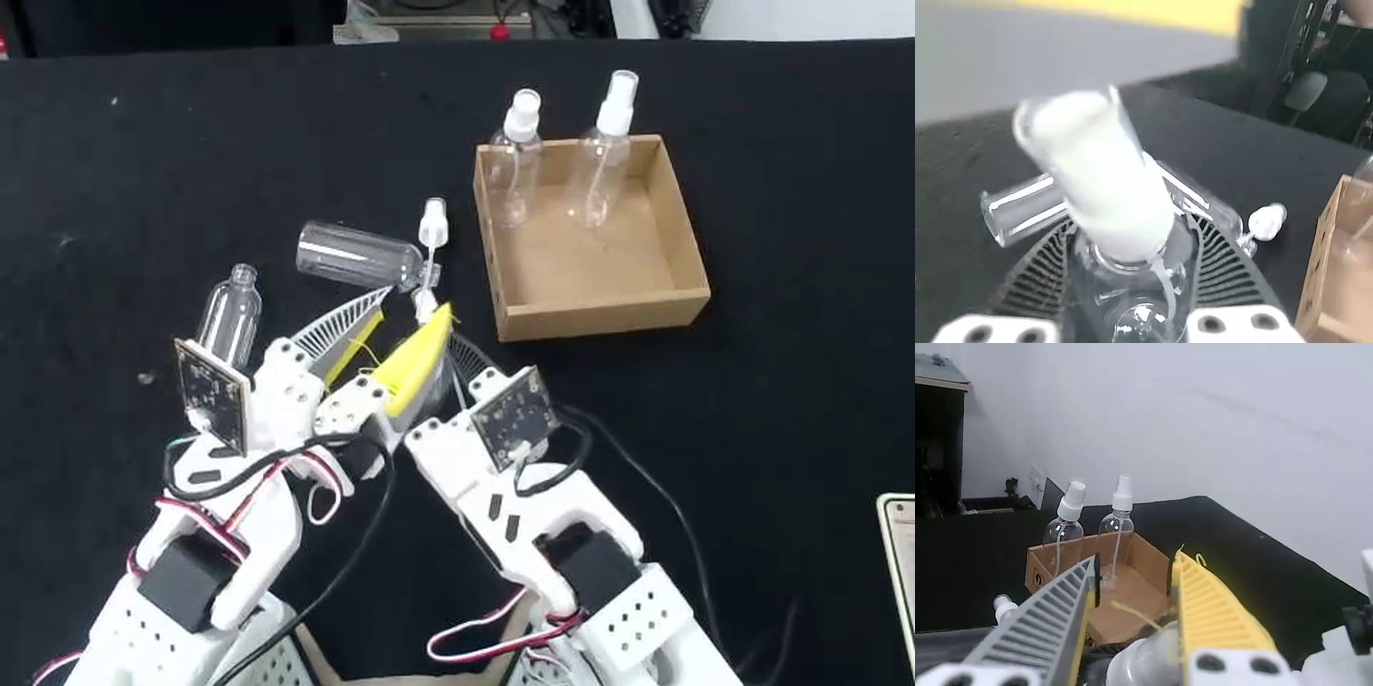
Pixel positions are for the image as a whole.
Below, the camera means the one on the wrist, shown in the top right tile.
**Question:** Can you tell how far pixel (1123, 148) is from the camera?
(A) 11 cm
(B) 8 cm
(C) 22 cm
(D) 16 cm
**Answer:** (B)

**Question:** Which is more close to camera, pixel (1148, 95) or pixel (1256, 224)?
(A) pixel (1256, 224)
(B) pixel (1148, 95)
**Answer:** (A)

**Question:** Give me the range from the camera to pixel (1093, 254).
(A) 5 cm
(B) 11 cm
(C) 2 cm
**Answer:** (B)

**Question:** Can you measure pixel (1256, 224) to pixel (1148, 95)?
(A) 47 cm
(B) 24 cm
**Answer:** (B)

